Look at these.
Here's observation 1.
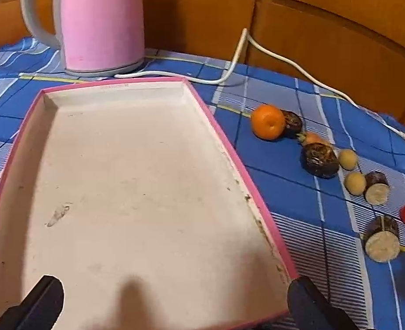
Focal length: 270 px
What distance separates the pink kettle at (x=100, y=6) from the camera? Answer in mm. 324 mm
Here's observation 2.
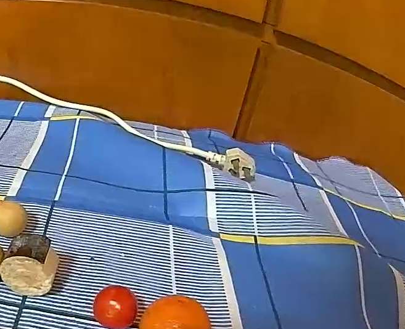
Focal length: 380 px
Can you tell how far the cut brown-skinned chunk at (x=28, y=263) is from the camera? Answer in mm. 189 mm
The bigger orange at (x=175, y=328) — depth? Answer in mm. 177 mm
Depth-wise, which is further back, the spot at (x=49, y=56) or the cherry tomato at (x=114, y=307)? the spot at (x=49, y=56)
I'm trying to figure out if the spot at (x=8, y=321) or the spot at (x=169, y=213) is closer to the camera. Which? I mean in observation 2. the spot at (x=8, y=321)
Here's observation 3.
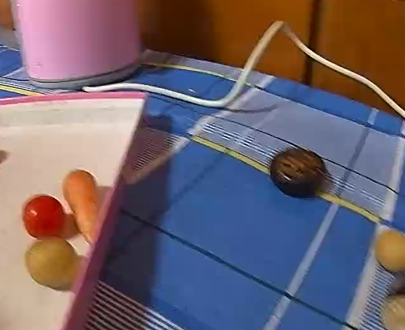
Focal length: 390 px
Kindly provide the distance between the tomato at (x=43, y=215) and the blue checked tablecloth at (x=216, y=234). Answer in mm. 104 mm
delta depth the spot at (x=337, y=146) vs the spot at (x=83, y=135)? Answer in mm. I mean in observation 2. 190 mm
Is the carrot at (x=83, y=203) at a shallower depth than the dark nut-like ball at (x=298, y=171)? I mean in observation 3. yes
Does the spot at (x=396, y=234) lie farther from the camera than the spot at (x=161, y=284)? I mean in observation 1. yes
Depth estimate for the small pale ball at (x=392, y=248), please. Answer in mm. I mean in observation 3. 222 mm
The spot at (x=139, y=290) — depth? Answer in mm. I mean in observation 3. 194 mm
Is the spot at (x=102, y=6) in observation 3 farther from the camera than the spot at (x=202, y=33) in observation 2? no
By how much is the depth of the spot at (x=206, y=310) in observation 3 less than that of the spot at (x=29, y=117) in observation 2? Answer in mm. 223 mm
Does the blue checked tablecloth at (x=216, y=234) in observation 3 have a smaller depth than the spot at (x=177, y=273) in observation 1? no
